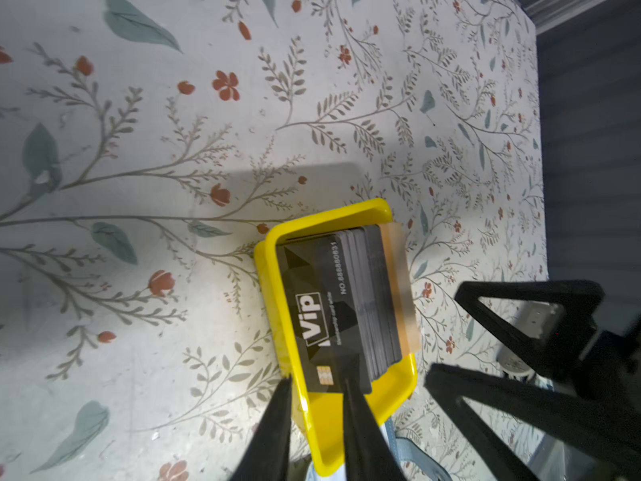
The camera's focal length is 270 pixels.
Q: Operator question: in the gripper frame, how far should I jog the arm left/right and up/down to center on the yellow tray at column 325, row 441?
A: Go 0.006 metres right and 0.068 metres down.
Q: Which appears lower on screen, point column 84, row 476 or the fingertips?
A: Point column 84, row 476 is lower in the 2D image.
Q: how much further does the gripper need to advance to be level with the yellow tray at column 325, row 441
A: Roughly 0.022 metres ahead of the tips.
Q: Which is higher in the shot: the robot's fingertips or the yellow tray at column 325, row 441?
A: The robot's fingertips are higher in the shot.
